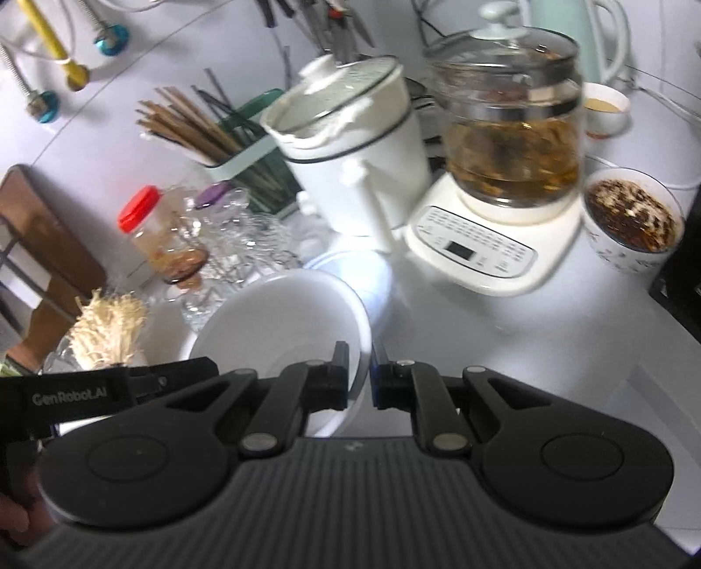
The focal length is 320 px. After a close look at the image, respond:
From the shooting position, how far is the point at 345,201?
1.220ft

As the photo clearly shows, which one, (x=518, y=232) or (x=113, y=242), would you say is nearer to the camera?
(x=518, y=232)

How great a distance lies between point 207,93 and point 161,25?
0.156 m

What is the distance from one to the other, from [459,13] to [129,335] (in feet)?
2.829

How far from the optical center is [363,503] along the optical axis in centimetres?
4.1

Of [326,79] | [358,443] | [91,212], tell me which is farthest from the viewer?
[91,212]

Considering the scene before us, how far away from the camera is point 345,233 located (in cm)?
43.5

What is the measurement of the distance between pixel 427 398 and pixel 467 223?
11.34 inches

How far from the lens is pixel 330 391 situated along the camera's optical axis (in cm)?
9.7

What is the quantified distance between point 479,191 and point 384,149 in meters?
0.108

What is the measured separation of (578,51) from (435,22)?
0.486m

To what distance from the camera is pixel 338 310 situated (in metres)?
0.167

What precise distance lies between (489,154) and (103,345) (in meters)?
0.534

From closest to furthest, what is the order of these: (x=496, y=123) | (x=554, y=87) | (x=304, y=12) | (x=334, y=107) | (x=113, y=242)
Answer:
(x=554, y=87)
(x=496, y=123)
(x=334, y=107)
(x=304, y=12)
(x=113, y=242)

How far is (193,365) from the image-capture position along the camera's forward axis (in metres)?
0.152

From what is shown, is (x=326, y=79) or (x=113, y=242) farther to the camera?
(x=113, y=242)

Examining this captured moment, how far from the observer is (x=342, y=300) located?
0.160 metres

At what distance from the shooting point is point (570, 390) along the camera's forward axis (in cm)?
22.3

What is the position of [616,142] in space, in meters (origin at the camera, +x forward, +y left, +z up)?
(0.367, -0.420, 0.205)

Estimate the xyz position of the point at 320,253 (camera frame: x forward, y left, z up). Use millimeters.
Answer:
(438, 47, 21)

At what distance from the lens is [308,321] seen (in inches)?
7.26

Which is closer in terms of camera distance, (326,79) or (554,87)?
(554,87)

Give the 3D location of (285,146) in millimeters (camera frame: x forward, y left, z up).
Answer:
(336, 77, 136)
